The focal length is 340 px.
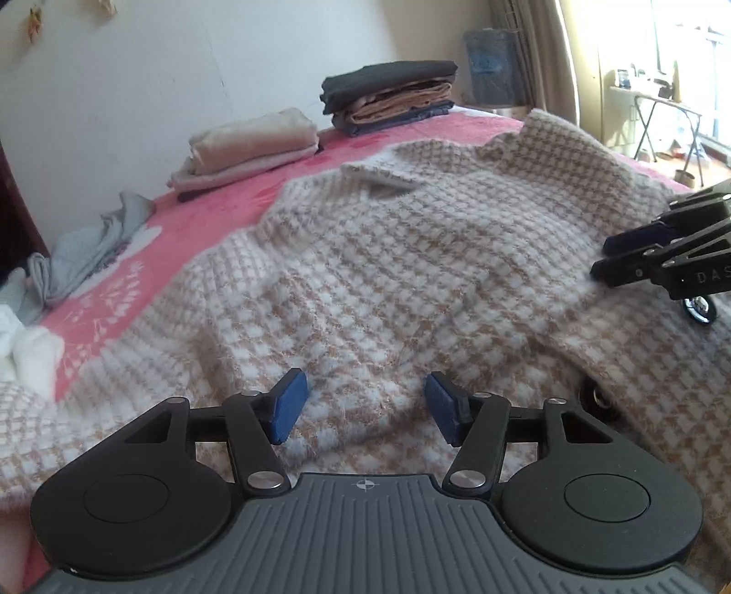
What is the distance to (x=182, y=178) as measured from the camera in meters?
0.523

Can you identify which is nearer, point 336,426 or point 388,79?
point 336,426

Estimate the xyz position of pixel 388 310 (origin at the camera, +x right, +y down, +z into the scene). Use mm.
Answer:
(12, 5, 187)

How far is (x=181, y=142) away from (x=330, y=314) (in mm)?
1492

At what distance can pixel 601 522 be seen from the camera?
0.137 feet

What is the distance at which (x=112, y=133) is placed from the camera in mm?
1077

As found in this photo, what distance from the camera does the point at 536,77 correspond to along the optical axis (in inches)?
45.92

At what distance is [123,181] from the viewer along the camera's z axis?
3.998 feet

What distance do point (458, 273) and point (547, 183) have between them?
0.159 meters

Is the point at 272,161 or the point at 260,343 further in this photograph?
the point at 272,161

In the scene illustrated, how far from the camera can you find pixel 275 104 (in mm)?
1282

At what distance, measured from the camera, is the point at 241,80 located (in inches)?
46.07

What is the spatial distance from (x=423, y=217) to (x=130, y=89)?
5.123 ft

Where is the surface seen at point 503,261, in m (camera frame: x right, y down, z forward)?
(0.082, -0.024, 0.192)

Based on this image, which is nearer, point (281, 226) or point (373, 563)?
point (373, 563)

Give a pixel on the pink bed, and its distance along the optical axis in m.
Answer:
[192, 219], 0.450 m

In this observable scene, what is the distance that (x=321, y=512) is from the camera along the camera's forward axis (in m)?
0.053

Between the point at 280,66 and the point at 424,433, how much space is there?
1.549m
